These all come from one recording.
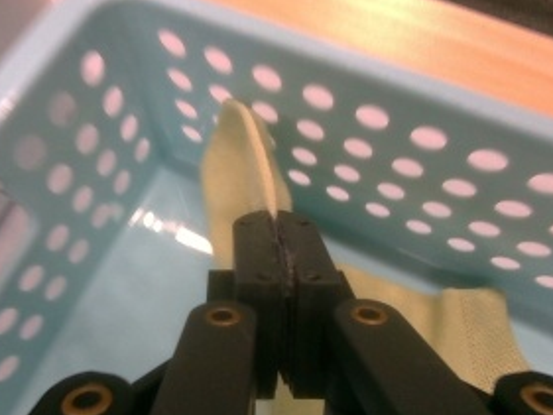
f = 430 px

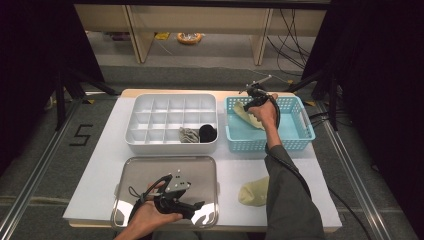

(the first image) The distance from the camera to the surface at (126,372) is 15 cm.
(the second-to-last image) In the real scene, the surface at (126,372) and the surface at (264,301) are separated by 10 cm, point to point.
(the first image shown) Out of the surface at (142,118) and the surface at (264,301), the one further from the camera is the surface at (142,118).
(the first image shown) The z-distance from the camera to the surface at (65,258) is 14 cm.
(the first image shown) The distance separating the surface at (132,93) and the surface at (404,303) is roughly 12 cm.
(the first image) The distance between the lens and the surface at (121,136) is 14 cm.
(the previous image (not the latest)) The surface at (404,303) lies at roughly 16 cm from the camera.
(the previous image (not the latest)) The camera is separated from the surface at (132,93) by 14 cm.
